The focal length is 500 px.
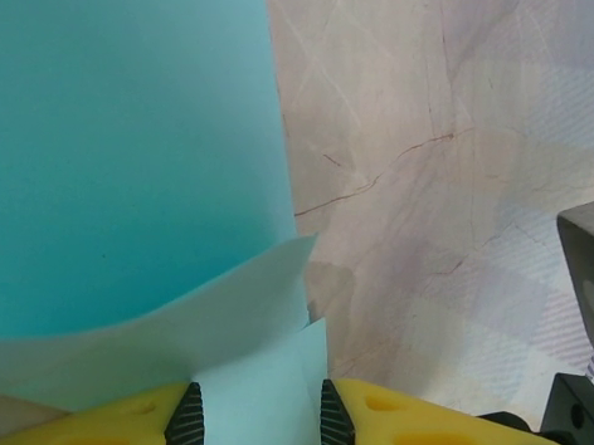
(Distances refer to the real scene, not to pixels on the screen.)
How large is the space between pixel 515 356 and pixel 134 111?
0.919ft

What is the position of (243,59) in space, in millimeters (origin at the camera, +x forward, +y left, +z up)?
(77, 8, 26)

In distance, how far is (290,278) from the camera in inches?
4.01

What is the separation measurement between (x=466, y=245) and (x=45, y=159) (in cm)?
14.8

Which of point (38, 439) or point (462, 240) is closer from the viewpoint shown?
point (38, 439)

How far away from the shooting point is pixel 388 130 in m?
0.115

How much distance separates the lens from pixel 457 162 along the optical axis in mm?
149

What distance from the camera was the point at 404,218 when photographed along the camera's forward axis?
0.135 meters

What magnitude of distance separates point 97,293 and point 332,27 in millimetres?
62

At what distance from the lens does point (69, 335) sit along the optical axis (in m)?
0.068

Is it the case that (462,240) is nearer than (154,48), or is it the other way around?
(154,48)

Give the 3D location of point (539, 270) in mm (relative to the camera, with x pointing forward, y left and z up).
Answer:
(265, -124, -25)

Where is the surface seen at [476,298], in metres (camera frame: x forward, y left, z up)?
(0.202, -0.071, -0.030)

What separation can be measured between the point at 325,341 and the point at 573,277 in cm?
6.4

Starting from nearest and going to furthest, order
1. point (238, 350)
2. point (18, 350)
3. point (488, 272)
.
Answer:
point (18, 350) → point (238, 350) → point (488, 272)

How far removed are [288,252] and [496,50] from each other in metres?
0.092

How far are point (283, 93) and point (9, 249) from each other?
5.1cm

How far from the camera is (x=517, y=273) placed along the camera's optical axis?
237 mm

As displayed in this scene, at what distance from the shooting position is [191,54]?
7.0cm

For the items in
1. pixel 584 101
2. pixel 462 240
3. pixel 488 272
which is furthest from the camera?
pixel 584 101

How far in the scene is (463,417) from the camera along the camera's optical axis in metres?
0.074

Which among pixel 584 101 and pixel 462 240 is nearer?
pixel 462 240

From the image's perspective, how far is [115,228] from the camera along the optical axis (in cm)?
6.9
